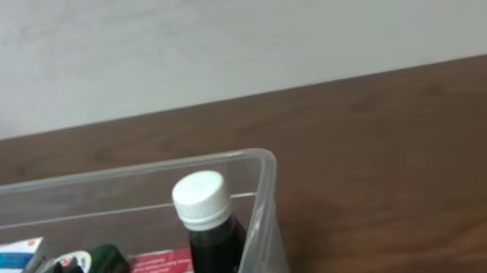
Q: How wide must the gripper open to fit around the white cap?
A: 2.7 cm
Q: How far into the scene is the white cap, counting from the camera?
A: 23.5 cm
